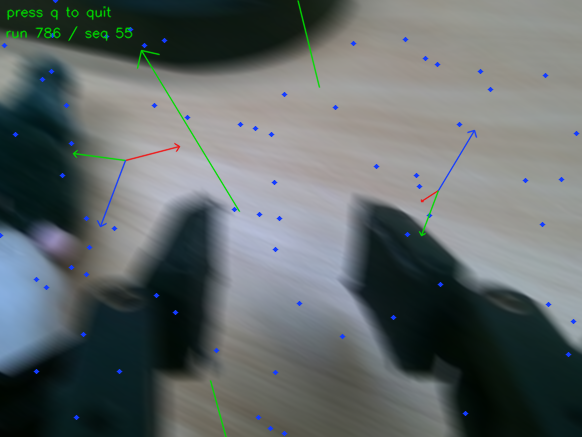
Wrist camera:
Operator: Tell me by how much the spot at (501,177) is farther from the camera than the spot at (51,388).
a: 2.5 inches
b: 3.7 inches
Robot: b
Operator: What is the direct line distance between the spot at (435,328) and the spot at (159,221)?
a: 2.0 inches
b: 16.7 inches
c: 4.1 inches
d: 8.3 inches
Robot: c
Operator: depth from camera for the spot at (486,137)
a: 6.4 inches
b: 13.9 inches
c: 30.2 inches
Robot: a
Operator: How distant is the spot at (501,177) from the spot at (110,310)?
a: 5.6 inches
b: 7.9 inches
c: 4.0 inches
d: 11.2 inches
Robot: a
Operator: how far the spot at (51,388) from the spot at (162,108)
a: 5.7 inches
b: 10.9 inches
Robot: a
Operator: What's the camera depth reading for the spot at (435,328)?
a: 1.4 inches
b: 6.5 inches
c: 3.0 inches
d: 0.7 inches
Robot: c
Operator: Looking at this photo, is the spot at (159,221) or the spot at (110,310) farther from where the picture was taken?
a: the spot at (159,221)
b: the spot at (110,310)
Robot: a
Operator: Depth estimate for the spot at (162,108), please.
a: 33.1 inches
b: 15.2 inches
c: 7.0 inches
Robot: c
